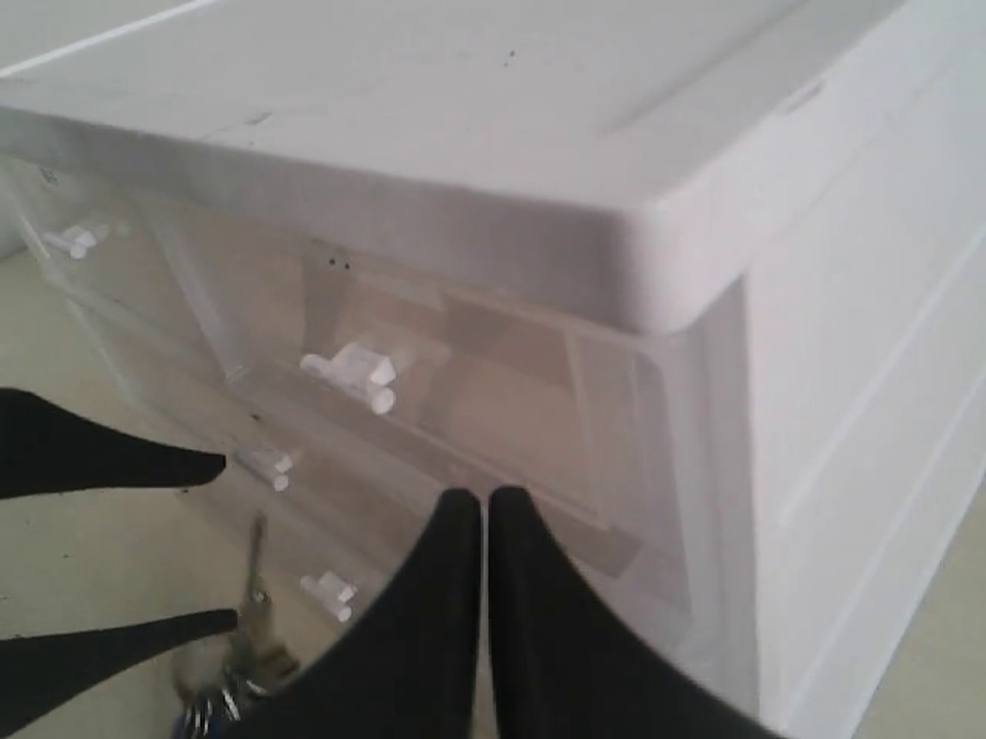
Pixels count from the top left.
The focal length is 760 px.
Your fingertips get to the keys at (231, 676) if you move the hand 4.0in left, 6.5in down and 5.6in forward.
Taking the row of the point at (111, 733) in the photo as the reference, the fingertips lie above it.
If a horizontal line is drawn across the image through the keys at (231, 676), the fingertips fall above it.
